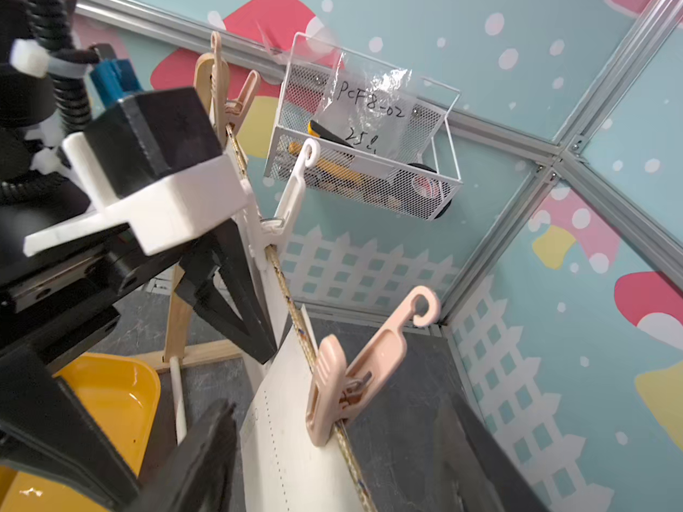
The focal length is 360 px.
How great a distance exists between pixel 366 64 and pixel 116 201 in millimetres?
420

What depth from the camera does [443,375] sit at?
0.767 metres

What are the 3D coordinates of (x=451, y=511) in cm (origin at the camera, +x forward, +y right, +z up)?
(9.1, 2.5, -5.5)

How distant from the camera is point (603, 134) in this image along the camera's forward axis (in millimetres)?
586

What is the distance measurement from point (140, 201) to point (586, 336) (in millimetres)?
649

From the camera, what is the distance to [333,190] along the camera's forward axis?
482 millimetres

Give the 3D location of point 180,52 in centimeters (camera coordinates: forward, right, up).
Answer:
(47.7, -22.6, 26.6)

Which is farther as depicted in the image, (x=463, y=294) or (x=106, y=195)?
(x=463, y=294)

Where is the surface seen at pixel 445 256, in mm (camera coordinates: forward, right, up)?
(798, 224, 3)

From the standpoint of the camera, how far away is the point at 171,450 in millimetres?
503

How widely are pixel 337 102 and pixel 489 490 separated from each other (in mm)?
467

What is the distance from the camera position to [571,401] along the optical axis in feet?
1.932

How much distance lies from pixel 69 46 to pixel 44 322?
0.344 feet

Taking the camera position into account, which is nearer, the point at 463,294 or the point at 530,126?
the point at 530,126

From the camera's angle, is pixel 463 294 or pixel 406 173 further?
pixel 463 294

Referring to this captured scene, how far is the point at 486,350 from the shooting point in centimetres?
77.0

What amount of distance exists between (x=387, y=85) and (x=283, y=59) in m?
0.145

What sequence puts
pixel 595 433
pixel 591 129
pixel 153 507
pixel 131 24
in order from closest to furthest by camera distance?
pixel 153 507 → pixel 131 24 → pixel 595 433 → pixel 591 129

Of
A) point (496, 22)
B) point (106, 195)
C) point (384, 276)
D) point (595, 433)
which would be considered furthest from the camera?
point (384, 276)

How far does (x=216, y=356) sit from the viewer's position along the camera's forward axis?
60.5 cm

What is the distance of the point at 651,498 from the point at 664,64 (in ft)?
1.760

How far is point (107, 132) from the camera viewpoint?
0.112 meters

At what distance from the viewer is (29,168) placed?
0.159 meters
